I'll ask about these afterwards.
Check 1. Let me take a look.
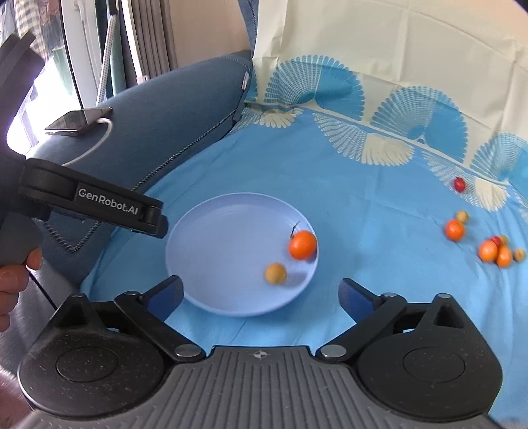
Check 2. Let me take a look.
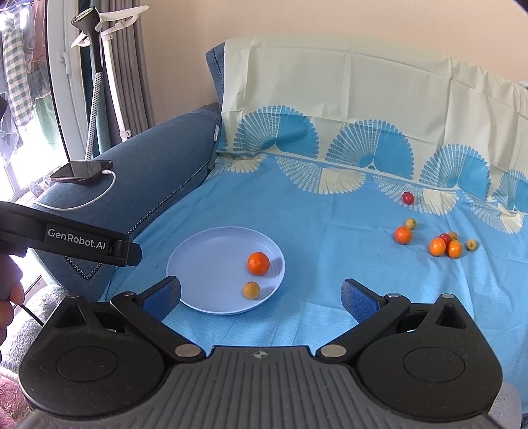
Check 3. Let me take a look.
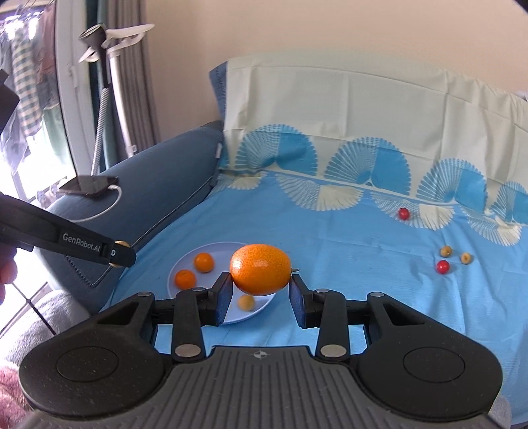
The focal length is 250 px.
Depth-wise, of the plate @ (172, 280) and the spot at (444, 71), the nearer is the plate @ (172, 280).
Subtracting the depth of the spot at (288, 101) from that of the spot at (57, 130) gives 762 mm.
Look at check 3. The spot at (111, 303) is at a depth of 376 mm.
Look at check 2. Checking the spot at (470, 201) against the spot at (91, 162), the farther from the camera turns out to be the spot at (470, 201).
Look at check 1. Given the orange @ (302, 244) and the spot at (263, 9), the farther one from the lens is the spot at (263, 9).
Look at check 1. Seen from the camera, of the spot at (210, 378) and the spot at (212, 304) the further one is the spot at (212, 304).
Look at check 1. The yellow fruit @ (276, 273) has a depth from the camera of 282 mm.
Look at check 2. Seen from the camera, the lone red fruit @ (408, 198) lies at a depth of 545 mm.
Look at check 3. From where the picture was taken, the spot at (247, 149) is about 743 mm away.
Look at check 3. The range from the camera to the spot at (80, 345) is 49 mm.
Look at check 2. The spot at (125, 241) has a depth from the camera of 141 mm.
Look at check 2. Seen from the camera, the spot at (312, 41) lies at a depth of 562 mm.
